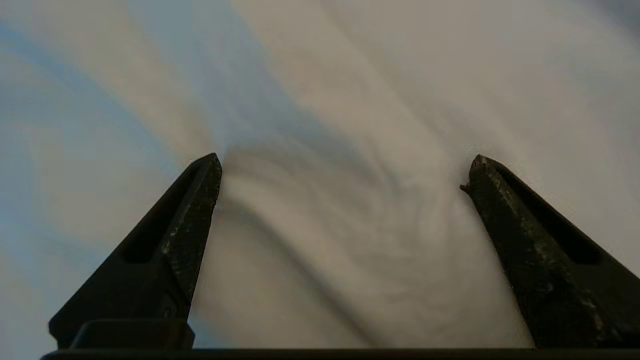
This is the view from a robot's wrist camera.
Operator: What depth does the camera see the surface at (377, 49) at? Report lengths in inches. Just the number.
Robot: 5.9
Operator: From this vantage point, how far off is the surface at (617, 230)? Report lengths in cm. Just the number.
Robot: 13.8
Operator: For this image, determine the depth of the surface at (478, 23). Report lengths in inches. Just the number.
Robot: 6.2
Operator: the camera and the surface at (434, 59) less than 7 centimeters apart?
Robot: no
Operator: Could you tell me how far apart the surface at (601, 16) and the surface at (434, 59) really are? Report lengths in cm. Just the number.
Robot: 7.8
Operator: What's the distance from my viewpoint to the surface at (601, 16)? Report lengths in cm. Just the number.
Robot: 14.9
